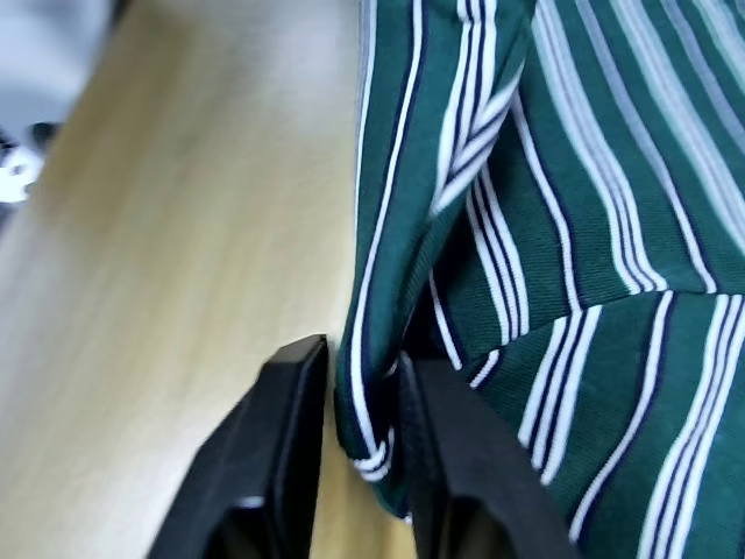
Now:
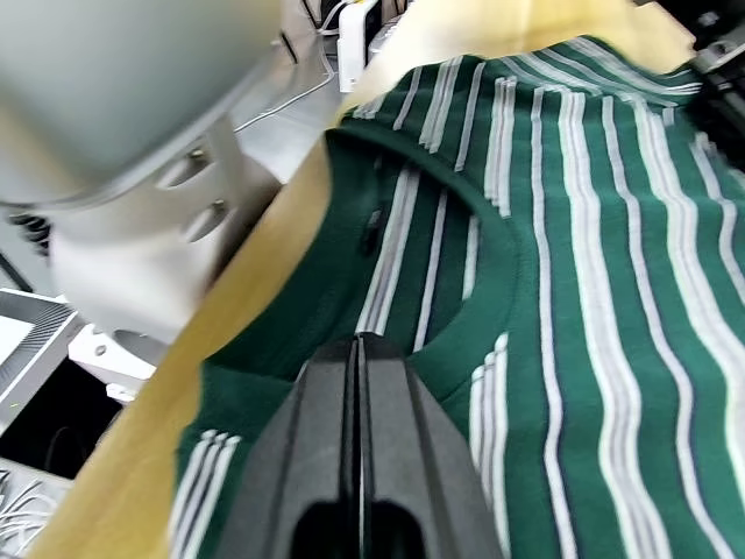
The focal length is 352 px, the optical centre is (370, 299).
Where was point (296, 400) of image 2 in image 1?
on the gripper
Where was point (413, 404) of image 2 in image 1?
on the gripper
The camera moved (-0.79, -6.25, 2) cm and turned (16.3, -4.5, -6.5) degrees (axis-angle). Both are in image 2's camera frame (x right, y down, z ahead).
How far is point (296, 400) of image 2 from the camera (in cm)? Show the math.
Same point in image 1: it moves with the camera, so can't triangulate
Depth ≈ 6.7 cm
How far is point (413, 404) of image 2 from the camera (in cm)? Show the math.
Same point in image 1: it moves with the camera, so can't triangulate
Depth ≈ 6.5 cm
